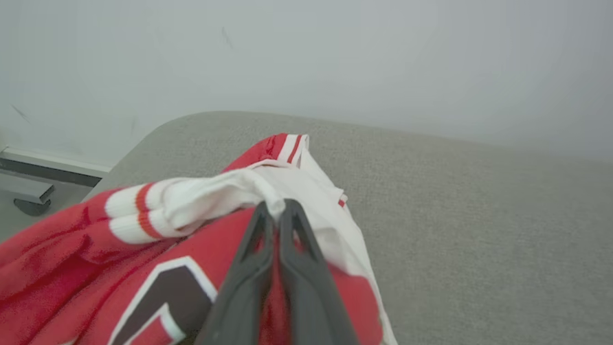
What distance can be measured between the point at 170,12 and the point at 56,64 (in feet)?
0.766

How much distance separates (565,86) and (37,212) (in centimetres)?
91.1

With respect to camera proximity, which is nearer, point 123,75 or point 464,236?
point 464,236

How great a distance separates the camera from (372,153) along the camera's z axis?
1.001 feet

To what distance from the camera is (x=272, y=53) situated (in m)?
0.454

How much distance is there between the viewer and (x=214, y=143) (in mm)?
333

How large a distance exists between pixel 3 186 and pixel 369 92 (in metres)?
0.741

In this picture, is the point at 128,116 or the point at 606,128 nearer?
the point at 606,128

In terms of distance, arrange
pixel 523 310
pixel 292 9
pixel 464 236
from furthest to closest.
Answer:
pixel 292 9 > pixel 464 236 > pixel 523 310

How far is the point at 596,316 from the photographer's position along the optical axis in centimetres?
20.0

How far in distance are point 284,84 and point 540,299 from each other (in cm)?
37.8

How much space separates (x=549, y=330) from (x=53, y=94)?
0.712 metres

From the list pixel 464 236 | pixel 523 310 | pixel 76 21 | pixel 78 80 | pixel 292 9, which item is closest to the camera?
pixel 523 310

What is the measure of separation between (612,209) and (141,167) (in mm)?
413

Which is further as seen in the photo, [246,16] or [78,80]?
[78,80]

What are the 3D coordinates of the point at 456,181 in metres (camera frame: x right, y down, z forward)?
(0.123, 0.008, 0.284)

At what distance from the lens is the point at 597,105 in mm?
429

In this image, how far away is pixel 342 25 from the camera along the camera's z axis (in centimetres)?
42.3

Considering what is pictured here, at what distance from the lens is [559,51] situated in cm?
40.5

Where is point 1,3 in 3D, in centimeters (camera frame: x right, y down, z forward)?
(-46.3, -26.1, 46.1)

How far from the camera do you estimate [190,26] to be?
449mm

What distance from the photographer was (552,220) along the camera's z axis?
0.866 feet

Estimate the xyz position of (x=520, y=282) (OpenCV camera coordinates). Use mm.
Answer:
(136, 70, 214)
